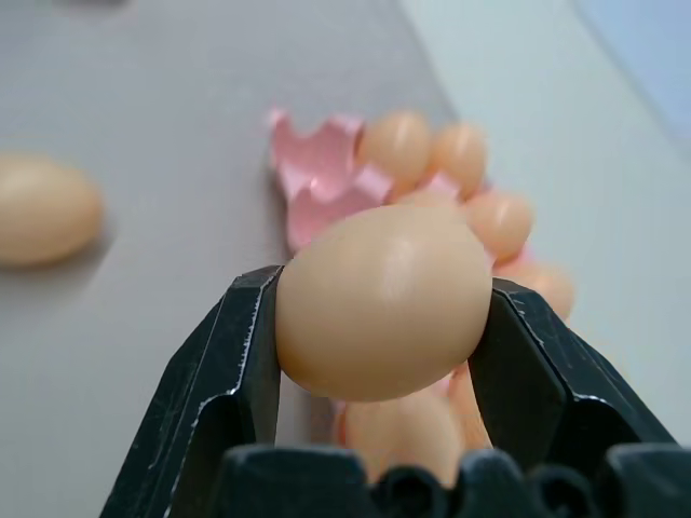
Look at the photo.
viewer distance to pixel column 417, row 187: 0.231 metres
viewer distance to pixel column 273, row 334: 0.084 metres
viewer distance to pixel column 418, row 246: 0.081 metres
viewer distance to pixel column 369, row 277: 0.078 metres
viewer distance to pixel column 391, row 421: 0.141 metres
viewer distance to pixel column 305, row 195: 0.195 metres
